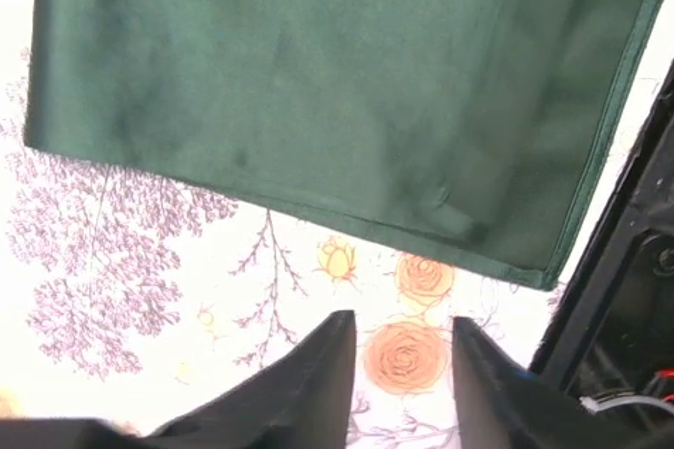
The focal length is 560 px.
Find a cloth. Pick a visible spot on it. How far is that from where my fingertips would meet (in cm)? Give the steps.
Where the fingertips would meet: at (401, 327), depth ≈ 14.9 cm
Cloth: at (407, 84), depth ≈ 22.4 cm
Forward = object depth − fingertip depth = 22.4 − 14.9 = 7.5 cm
Right of the fingertips ≈ 0.2 cm
Down from the fingertips ≈ -8.9 cm
Total distance = √(forward² + right² + down²) = √(7.5² + 0.2² + (-8.9)²) = 11.6 cm
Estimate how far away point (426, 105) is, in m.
0.226
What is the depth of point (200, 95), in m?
0.227
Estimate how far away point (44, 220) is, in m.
0.243
